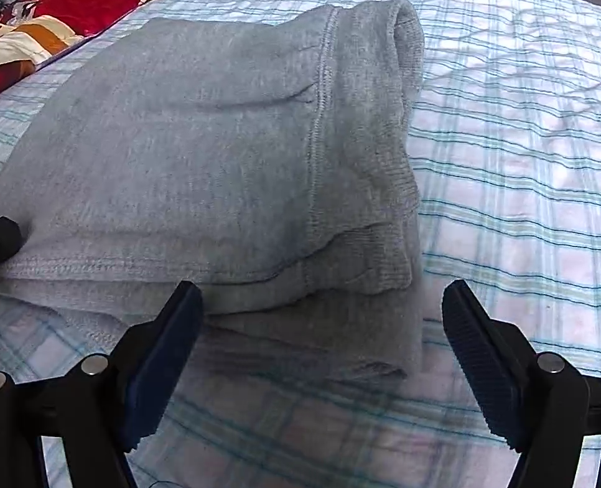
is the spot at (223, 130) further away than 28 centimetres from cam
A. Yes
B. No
B
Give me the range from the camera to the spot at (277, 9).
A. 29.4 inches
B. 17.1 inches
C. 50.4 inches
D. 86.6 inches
B
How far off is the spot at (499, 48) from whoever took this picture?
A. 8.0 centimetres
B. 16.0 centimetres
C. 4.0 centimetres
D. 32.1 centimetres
D
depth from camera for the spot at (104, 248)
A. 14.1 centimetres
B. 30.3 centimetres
A
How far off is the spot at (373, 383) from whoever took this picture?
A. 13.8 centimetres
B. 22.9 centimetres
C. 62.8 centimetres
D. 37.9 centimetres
A
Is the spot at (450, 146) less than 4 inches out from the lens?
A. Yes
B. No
B
